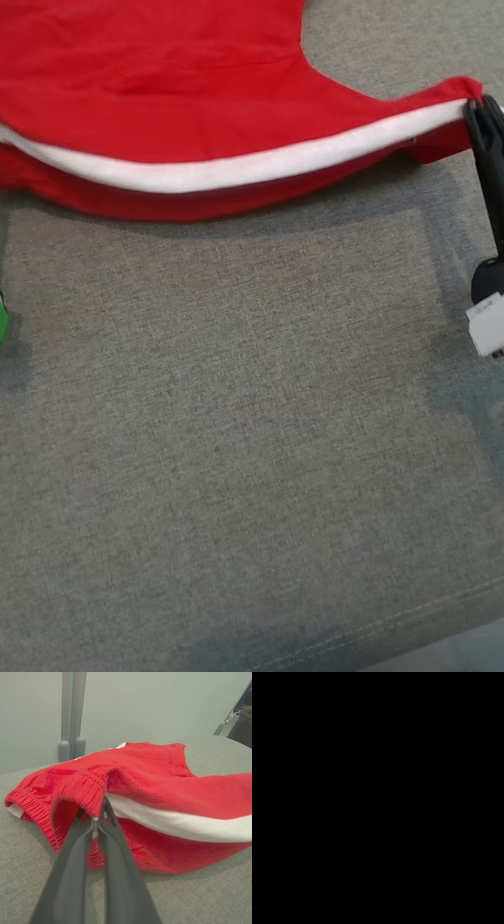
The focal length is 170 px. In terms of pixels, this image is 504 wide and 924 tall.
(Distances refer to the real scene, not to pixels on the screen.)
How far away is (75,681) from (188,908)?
53.1 centimetres

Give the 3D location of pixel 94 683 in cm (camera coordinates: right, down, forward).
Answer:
(-8.8, -33.5, 47.6)

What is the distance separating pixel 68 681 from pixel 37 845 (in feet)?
1.49

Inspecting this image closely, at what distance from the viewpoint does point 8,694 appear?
34.1 cm

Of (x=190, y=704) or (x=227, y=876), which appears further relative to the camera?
(x=190, y=704)

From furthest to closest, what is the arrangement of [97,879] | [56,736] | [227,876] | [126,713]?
[126,713] → [56,736] → [227,876] → [97,879]

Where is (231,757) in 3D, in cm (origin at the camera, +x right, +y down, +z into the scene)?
(23.9, -9.4, 44.3)

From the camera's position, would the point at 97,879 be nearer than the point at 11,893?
No

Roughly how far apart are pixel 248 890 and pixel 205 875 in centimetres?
4.4

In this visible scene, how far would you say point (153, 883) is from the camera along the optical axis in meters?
0.16

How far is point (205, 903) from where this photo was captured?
162 mm

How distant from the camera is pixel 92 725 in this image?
1.872 feet

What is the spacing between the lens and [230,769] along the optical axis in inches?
15.05

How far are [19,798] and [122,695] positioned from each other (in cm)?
54.8

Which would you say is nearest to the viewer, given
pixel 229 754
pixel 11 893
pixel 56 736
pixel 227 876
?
pixel 11 893

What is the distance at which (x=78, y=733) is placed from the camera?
1.816 ft

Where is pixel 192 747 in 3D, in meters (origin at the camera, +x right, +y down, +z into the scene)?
(0.153, -0.121, 0.438)

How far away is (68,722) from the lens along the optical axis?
1.639ft

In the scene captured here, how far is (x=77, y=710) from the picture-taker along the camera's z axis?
49.5 cm

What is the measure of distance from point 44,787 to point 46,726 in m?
0.39

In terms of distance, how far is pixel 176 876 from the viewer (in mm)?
170

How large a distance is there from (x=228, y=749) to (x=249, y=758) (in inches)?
1.96

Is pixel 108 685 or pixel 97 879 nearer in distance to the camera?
pixel 97 879
